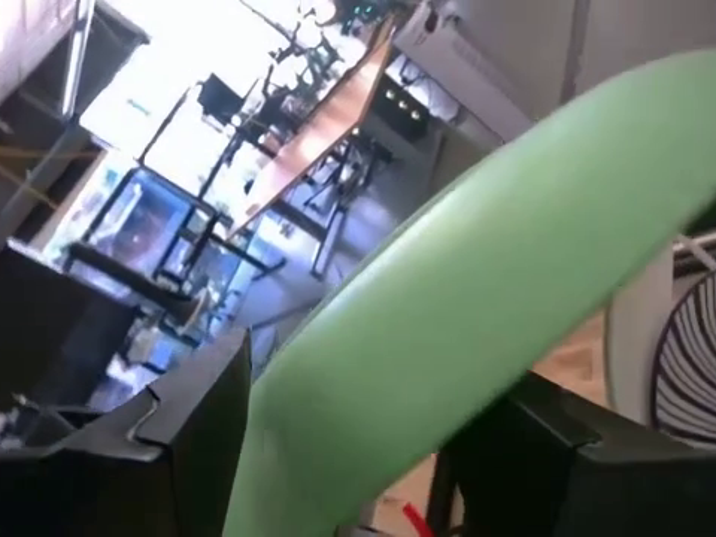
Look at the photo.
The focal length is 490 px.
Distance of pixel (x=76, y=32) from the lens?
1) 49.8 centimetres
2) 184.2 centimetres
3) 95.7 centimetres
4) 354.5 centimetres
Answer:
4
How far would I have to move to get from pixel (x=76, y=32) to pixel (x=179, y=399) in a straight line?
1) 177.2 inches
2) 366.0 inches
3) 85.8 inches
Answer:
1
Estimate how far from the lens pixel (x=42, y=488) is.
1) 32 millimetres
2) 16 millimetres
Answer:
1
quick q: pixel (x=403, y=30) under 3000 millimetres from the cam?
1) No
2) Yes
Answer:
2
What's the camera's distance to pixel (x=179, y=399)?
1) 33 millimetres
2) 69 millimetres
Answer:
2
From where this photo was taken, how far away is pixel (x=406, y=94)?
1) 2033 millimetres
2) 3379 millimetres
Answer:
2
